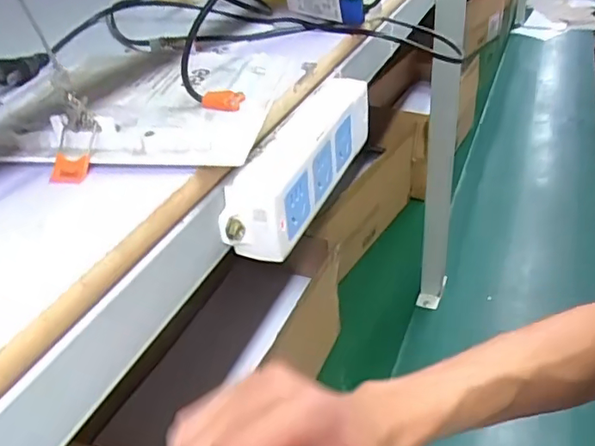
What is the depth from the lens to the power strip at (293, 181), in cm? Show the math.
Opposite edges: (354, 79), (235, 252)
Physical size across the line of sight ≈ 14.3 cm
Size in pixels = √((354 − 235)² + (252 − 79)²) = 210 px
Focal length ≈ 560 px
Depth = focal length × physical size / size in pixels = 560 × 14.3 / 210 = 38.1 cm
